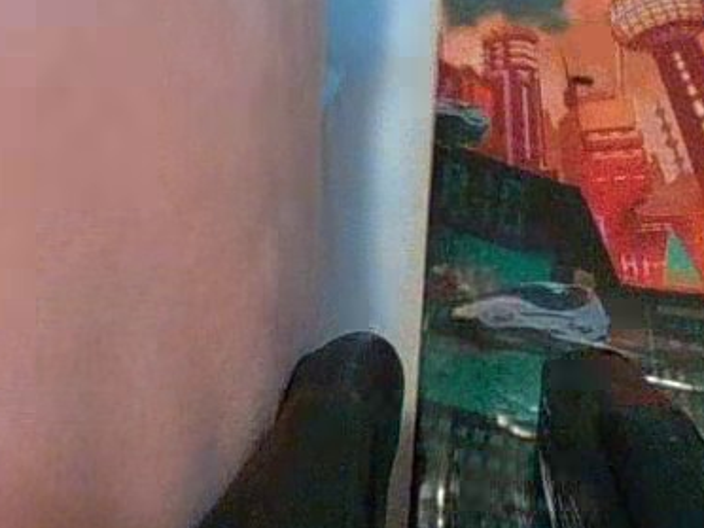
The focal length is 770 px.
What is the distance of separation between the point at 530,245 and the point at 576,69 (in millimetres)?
36

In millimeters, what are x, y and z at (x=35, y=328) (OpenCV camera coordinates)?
(-25, 5, 64)

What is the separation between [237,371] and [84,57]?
34mm

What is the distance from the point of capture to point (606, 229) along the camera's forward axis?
12.4 cm

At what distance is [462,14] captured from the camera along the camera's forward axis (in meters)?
0.147

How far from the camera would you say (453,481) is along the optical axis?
0.111 metres

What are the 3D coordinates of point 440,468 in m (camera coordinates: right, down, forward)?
(0.013, 0.030, 0.112)

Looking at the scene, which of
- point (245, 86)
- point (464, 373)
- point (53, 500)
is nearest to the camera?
point (53, 500)

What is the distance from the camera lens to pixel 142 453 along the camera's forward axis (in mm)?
69

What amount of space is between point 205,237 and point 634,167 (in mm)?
79

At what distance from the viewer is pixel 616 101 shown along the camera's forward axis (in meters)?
0.133

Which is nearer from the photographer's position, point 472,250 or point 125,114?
point 125,114

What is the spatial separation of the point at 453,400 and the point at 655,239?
42 mm

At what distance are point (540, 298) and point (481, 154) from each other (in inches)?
1.13

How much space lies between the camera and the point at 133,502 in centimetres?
6.7

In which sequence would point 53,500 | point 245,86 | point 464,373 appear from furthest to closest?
point 464,373 > point 245,86 > point 53,500

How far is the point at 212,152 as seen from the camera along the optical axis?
0.280 ft

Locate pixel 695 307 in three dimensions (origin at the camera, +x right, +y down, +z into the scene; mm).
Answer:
(54, 7, 116)

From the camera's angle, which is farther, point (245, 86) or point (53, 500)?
point (245, 86)

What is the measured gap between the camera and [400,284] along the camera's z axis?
0.127 m

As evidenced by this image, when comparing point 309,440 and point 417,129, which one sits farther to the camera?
point 417,129

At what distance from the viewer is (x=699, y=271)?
0.387 ft
